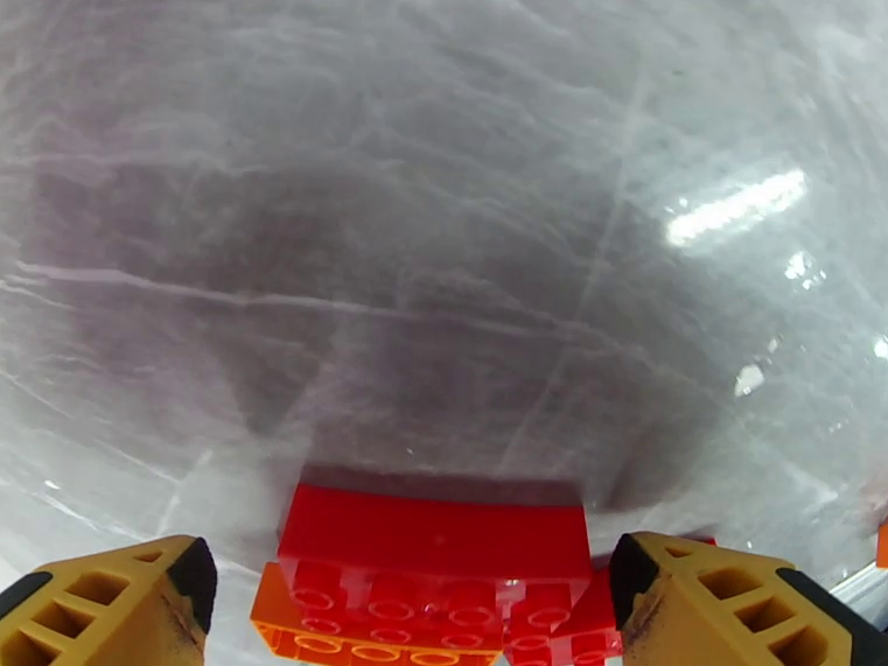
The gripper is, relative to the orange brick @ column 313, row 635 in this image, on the right.
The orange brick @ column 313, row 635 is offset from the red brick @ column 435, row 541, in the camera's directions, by 2.9 centimeters left, 3.2 centimeters down and 0.8 centimeters forward.
